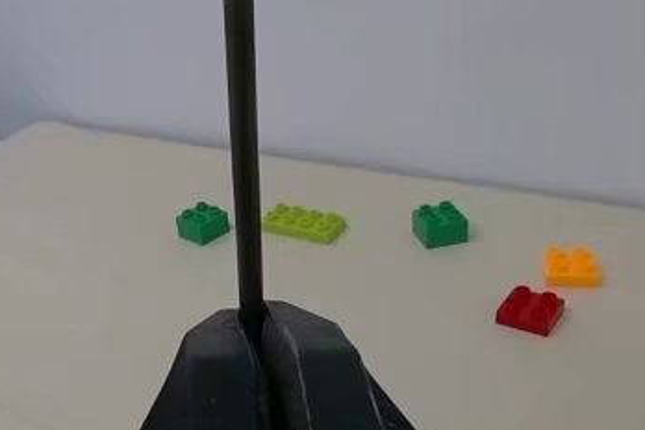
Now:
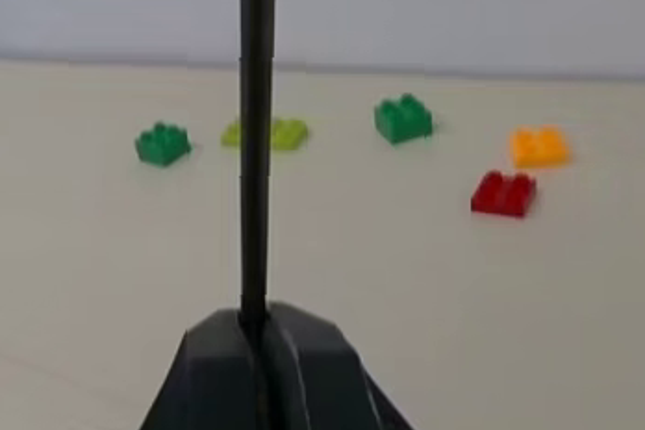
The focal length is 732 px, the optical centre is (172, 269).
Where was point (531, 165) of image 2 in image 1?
[561, 285]
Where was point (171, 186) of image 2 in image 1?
[208, 265]
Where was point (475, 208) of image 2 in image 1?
[500, 321]
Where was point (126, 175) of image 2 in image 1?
[165, 251]
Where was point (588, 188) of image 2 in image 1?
[617, 314]
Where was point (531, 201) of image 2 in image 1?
[557, 320]
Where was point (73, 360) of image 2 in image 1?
[89, 425]
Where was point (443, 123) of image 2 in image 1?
[479, 233]
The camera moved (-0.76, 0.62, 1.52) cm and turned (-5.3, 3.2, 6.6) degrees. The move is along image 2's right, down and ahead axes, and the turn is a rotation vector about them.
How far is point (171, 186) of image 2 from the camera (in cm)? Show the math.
In image 1: (208, 265)
Lens distortion: small
Without the rotation = (208, 265) rotated by (5.3, -3.2, -6.6) degrees = (163, 195)
Parallax in y = 195 - 186 = 9 px, too small to triangulate
Depth by eye ≈ 55.5 cm
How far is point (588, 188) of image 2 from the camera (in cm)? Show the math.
In image 1: (617, 314)
Lens distortion: too large to triangulate
Depth by eye ≈ 45.1 cm
